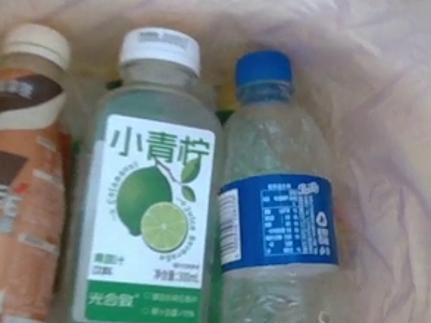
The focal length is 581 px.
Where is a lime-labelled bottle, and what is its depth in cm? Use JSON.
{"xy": [144, 220], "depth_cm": 26.4}
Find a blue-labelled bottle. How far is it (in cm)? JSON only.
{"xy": [277, 235], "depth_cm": 25.8}
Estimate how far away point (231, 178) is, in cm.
27.7
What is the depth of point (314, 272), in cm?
25.6
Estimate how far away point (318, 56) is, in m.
0.277
